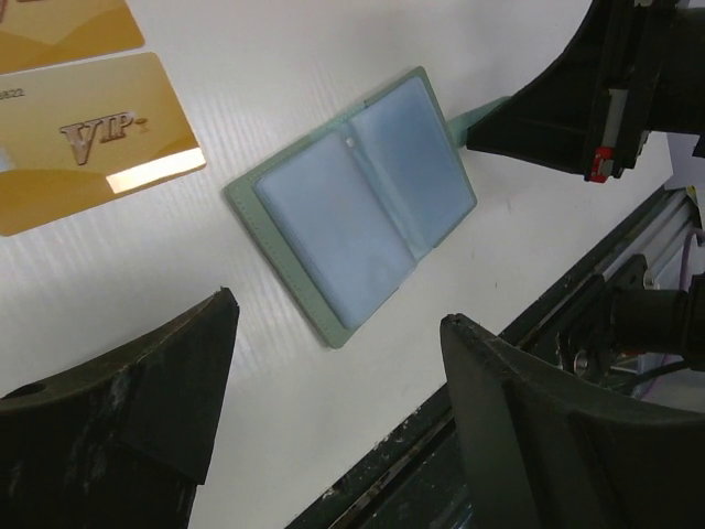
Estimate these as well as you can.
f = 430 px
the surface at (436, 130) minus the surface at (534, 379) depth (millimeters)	196
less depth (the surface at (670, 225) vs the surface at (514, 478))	surface at (514, 478)
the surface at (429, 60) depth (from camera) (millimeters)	295
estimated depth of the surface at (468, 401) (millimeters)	114
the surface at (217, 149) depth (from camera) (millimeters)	205
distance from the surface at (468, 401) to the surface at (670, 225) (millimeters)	614
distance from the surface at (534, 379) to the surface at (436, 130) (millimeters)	227
